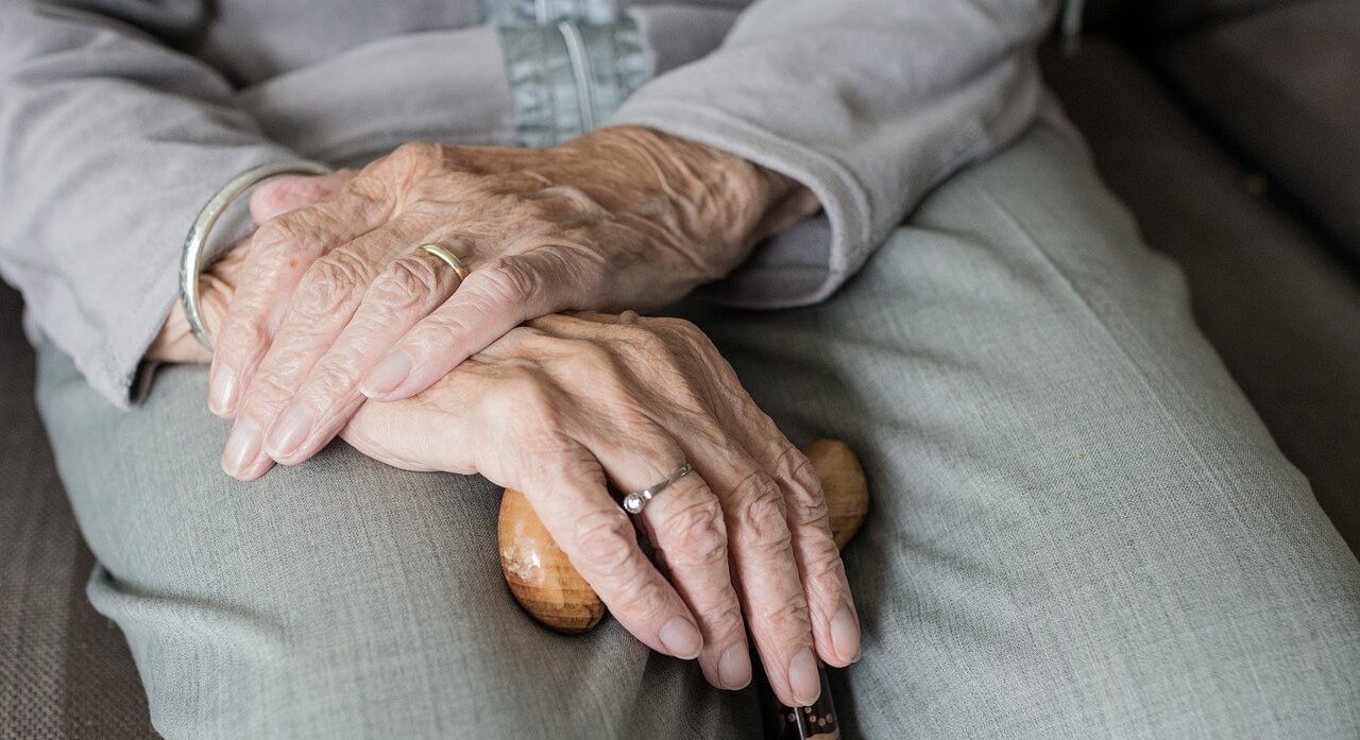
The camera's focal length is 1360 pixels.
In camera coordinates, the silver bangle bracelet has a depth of 49.1 centimetres.
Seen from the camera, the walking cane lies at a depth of 43.1 centimetres.
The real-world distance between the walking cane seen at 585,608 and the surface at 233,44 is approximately 33.6 centimetres.
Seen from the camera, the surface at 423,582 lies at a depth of 43.0 centimetres.
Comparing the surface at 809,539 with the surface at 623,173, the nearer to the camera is the surface at 809,539.
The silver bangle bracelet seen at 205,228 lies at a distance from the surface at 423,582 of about 16.0 centimetres.
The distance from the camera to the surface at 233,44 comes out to 61.5 centimetres.
